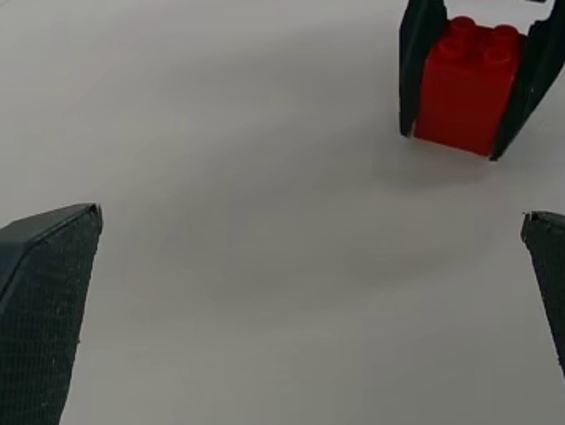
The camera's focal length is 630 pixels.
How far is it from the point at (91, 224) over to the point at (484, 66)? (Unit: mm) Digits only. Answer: 179
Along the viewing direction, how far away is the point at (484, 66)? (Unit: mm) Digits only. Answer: 232
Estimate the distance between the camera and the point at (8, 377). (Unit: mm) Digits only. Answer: 68
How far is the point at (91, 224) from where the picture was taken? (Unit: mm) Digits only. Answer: 98
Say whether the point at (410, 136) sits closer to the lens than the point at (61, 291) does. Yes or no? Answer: No
